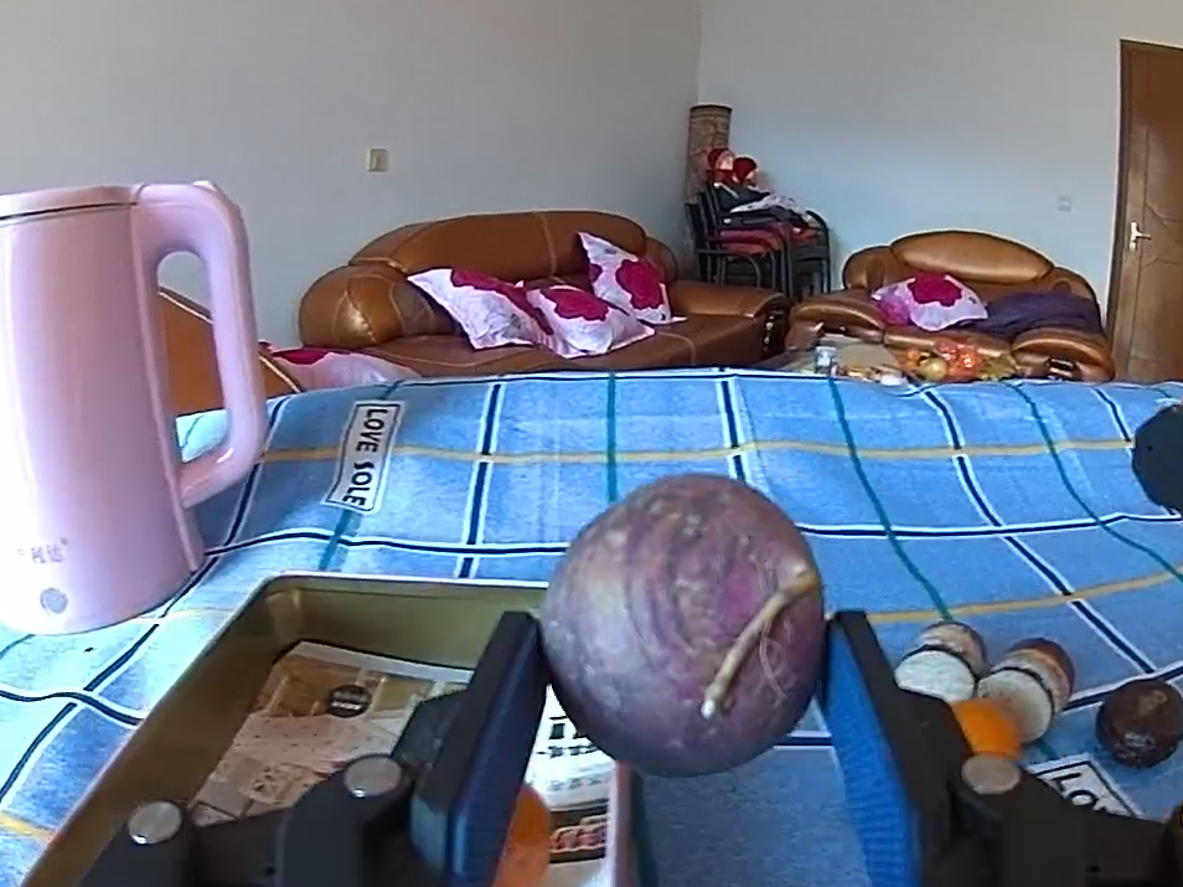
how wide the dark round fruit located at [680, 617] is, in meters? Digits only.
0.041
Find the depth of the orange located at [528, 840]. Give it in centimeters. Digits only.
18.1
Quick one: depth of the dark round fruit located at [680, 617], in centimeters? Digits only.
10.2
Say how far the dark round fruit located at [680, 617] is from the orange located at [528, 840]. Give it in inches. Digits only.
4.8
